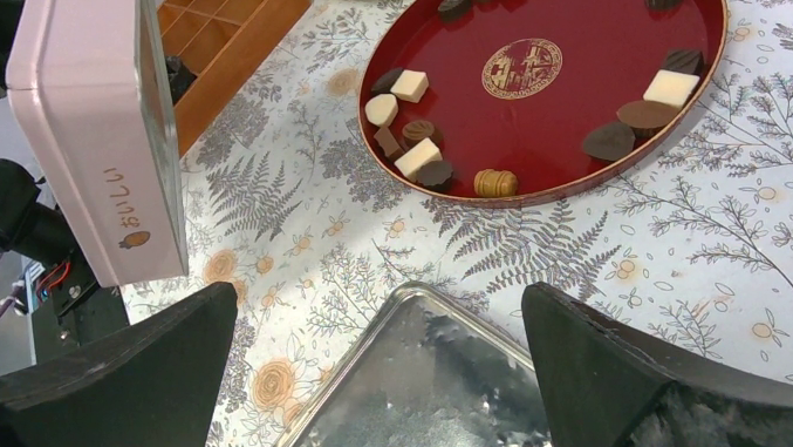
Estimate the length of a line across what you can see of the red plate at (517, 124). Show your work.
Physical size ~ 29.2 cm
Opposite edges: (364, 74), (710, 74)
Apparent size = 710 - 364 = 346 px
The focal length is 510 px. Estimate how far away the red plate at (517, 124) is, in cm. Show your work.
Depth = focal length * physical size / apparent size = 510 * 29.2 / 346 = 43.0 cm
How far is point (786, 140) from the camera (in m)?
0.320
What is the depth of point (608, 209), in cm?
35.1
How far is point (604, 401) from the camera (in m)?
0.096
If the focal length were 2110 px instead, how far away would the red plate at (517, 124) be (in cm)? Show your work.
Depth = focal length * physical size / apparent size = 2110 * 29.2 / 346 = 178.1 cm
